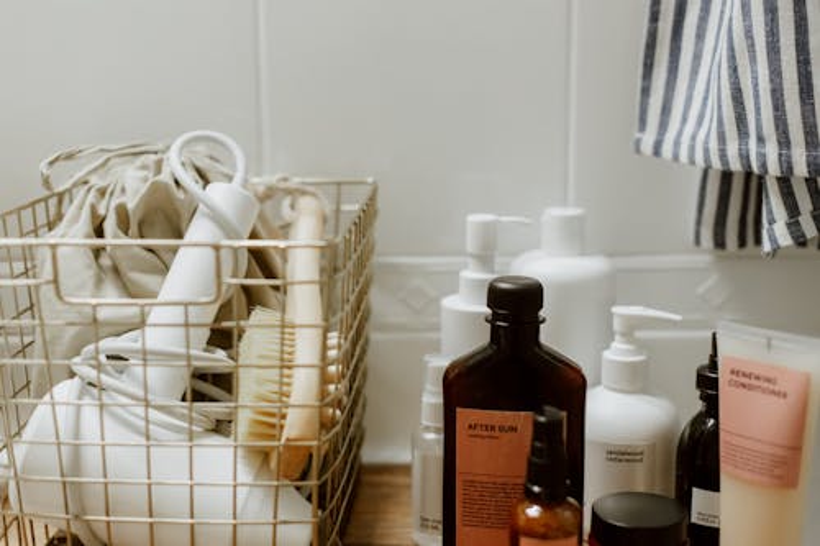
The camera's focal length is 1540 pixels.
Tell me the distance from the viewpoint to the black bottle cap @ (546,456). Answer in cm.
78.7
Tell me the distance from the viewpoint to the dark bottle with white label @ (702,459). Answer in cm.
88.5
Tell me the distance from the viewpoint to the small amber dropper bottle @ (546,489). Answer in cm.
79.1
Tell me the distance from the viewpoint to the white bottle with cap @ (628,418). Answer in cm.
89.7
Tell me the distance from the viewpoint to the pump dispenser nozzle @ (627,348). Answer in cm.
91.0
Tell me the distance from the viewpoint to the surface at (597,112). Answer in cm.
105.5
